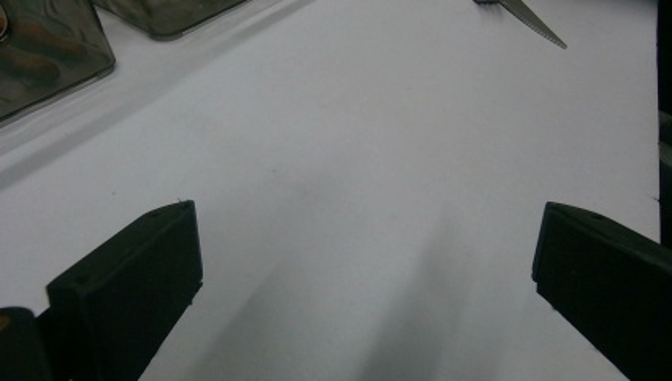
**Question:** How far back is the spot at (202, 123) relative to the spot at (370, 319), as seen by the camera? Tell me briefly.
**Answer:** Around 4.3 centimetres, I think.

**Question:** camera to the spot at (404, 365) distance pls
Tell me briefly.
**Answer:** 11.4 centimetres from the camera.

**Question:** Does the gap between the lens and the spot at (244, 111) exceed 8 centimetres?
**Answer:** yes

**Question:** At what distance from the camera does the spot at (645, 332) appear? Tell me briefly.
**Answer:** Roughly 6.1 centimetres.

